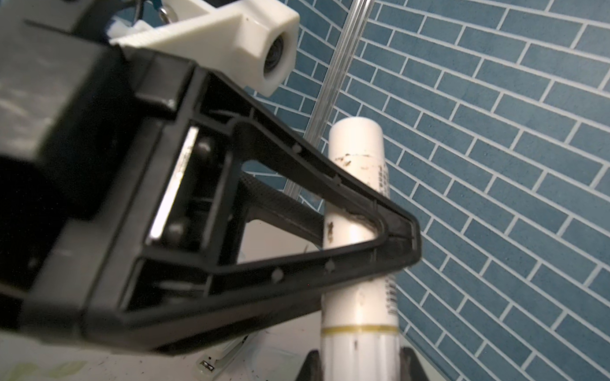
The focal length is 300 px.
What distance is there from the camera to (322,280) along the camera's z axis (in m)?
0.078

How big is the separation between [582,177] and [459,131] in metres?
0.207

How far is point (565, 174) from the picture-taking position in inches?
15.79

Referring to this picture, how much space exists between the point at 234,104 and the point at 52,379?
382 millimetres

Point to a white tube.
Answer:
(356, 173)

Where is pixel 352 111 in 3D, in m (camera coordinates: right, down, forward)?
(0.121, -0.181, 0.723)

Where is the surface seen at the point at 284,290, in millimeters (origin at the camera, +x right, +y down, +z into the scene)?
(-4, 23, 73)

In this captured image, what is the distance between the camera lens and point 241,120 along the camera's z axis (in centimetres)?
8.6

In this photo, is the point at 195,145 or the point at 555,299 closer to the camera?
the point at 195,145

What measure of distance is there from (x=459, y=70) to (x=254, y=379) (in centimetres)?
58.4

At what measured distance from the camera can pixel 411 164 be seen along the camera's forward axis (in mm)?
600

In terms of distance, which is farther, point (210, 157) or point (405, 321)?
point (405, 321)

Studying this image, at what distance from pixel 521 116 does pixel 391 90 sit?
0.274 metres

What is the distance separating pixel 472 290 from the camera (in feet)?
1.632

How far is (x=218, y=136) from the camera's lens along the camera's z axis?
8.3 cm

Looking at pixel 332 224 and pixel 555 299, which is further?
pixel 555 299

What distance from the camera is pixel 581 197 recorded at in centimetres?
38.5

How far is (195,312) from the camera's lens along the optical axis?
0.064 meters
